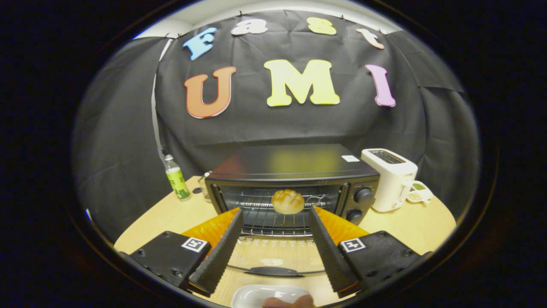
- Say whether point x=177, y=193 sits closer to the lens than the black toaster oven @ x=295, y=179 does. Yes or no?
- no
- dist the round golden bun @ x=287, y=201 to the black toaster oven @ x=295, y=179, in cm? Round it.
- about 9 cm
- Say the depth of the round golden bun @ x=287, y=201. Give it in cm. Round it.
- about 27 cm
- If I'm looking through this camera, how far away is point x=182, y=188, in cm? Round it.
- about 41 cm
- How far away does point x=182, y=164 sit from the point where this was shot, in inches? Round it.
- about 26 in
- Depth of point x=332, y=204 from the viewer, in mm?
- about 263 mm
